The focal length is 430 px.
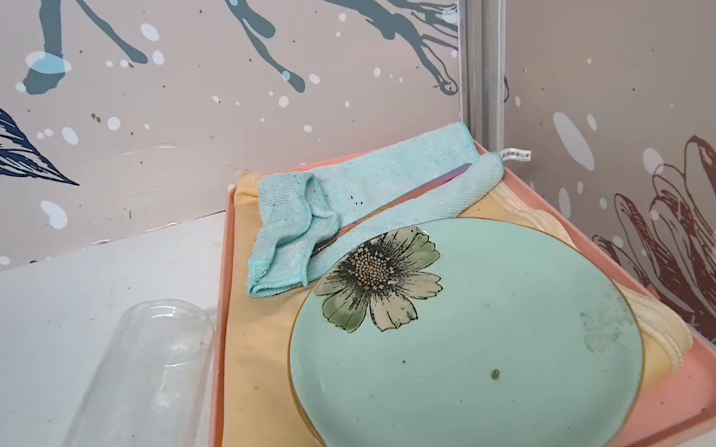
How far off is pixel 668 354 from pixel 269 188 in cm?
32.2

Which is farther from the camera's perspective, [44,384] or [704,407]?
[44,384]

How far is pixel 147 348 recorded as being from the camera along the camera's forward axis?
31.7cm

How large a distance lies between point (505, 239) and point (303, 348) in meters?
0.160

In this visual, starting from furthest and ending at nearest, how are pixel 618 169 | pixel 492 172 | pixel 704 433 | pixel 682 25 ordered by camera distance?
pixel 492 172
pixel 618 169
pixel 682 25
pixel 704 433

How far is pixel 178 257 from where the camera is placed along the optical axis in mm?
408

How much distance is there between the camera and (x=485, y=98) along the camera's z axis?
1.630 ft

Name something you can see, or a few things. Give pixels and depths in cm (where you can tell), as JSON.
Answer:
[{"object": "green flowered plate", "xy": [465, 365], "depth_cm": 23.6}, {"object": "blue cloth", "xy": [311, 211], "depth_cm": 39.1}, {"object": "tall clear tube jar", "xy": [118, 399]}]

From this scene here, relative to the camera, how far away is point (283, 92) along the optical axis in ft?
1.553

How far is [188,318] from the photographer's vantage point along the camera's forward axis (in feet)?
1.098

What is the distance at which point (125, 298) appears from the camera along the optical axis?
0.372 m

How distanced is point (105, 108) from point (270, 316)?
27.7cm

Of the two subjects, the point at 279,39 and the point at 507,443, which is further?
the point at 279,39

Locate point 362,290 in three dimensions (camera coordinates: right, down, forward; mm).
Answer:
(6, 44, 301)

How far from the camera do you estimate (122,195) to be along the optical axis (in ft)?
1.568

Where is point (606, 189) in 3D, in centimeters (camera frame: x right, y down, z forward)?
(21.9, -2.8, 35.6)

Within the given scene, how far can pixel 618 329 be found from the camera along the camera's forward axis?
0.223 metres

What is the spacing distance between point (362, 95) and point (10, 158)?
33.6 cm
